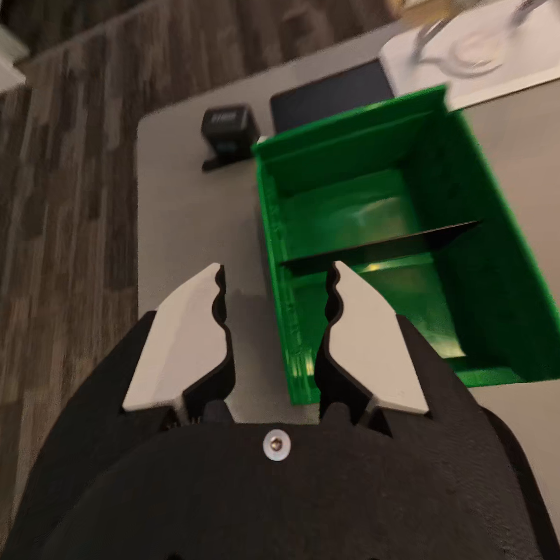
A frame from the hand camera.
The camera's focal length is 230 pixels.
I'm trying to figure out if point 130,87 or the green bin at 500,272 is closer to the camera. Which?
the green bin at 500,272
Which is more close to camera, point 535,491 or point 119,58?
point 535,491
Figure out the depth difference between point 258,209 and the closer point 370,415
305 mm
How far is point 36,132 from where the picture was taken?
1796 mm
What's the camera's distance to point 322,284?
318 mm
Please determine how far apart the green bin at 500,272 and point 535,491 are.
209 mm
